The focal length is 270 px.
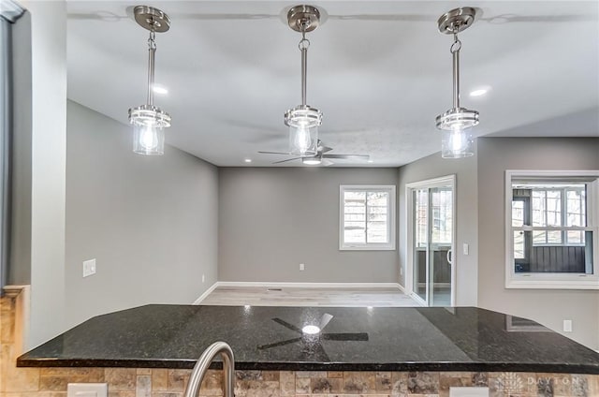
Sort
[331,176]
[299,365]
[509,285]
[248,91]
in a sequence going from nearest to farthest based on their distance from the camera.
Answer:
[299,365], [248,91], [509,285], [331,176]

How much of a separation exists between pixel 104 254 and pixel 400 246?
5.02 m

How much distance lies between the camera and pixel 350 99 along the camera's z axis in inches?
83.0

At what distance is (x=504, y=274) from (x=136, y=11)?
13.1 ft

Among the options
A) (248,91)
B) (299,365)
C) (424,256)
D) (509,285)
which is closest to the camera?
(299,365)

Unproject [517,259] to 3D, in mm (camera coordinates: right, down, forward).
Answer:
(2582, 727, 3252)

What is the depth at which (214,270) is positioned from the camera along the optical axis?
5625 millimetres

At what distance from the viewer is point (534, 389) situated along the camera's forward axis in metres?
0.87

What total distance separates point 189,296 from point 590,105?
5208mm

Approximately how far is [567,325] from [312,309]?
360 cm

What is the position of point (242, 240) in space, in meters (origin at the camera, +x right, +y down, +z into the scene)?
(-1.20, 0.88, 5.82)

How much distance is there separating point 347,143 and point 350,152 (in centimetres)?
59

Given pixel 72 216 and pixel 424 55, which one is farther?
pixel 72 216

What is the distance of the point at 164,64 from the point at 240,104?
0.70 m

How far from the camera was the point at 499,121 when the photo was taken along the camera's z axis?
8.54ft

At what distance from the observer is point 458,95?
1.15 meters

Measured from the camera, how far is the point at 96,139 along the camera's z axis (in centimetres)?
244

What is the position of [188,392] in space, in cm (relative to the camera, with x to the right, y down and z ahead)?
(-25, 43, 61)

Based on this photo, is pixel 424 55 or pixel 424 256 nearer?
pixel 424 55

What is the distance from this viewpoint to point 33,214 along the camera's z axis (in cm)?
93

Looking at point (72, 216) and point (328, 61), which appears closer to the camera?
point (328, 61)

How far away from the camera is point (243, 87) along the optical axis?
1885 mm

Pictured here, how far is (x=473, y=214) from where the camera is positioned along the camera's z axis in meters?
3.25
